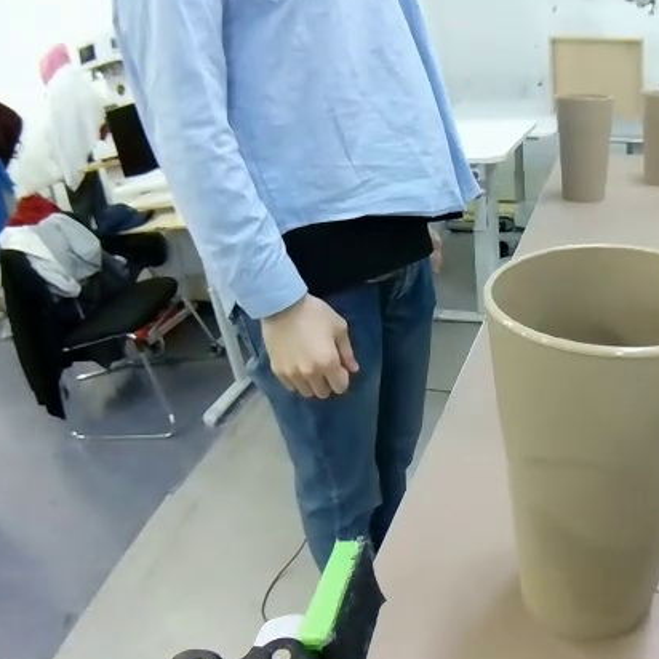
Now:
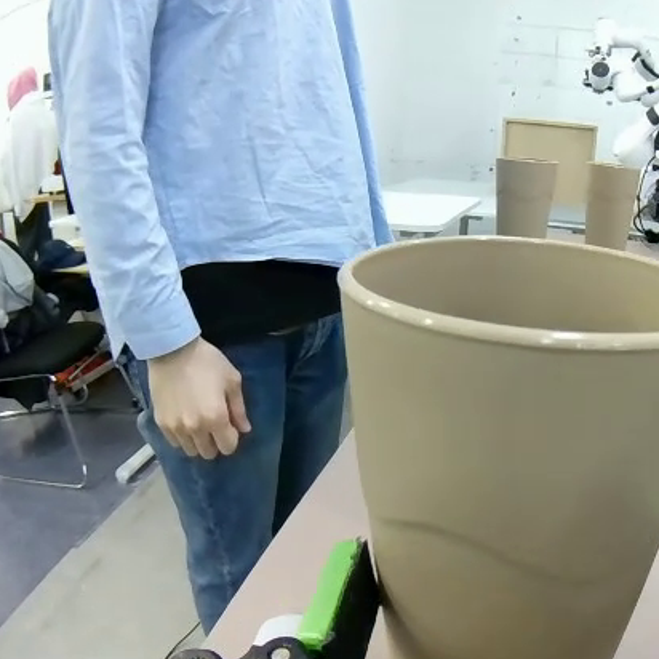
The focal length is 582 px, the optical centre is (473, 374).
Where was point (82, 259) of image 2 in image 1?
[146, 219]
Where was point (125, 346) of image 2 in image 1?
[236, 307]
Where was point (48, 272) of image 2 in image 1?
[112, 236]
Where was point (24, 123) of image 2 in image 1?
[63, 97]
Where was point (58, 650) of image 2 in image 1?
[165, 593]
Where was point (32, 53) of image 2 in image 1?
[60, 28]
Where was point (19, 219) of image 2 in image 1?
[72, 189]
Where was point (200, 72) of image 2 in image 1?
[274, 55]
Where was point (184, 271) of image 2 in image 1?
[285, 235]
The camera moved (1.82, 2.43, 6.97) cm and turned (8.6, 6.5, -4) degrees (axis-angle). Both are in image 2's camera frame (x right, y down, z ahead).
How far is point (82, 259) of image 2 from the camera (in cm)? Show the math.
Same point in image 1: (146, 219)
Lens distortion: too large to triangulate
Depth by eye ≈ 200.4 cm
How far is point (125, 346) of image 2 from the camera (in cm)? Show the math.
Same point in image 1: (236, 307)
Lens distortion: too large to triangulate
Depth by eye ≈ 50.3 cm
